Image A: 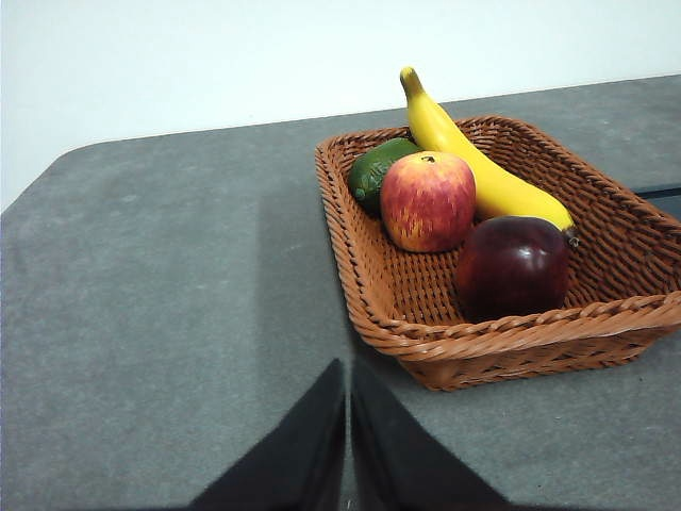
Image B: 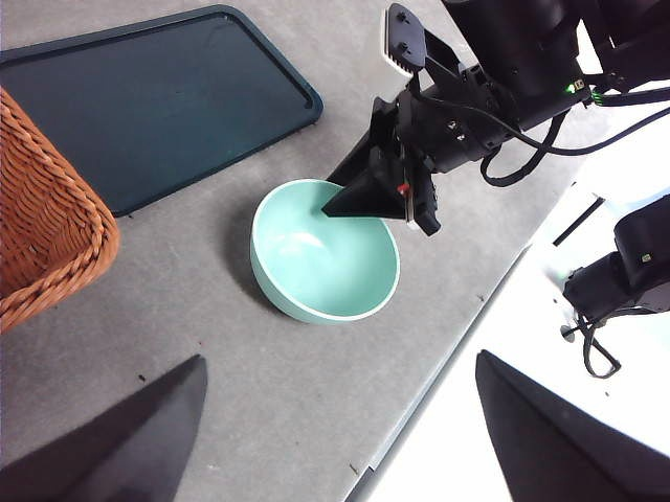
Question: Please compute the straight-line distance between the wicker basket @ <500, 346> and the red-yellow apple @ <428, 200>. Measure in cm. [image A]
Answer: 14.0

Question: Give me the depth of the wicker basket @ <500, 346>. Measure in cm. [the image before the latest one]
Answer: 21.0

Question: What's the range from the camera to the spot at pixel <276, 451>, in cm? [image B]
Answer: 32.4

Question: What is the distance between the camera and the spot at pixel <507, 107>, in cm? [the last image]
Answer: 30.2

